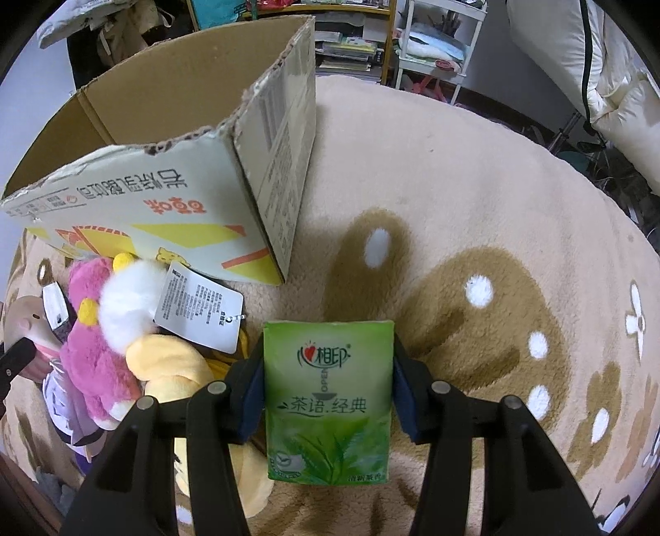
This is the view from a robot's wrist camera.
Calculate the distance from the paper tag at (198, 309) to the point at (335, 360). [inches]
3.2

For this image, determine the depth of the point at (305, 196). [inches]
6.9

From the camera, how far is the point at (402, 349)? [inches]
3.8

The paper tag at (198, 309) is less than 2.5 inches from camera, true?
No.

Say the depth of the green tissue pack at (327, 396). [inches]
3.5

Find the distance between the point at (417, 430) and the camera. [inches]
2.4

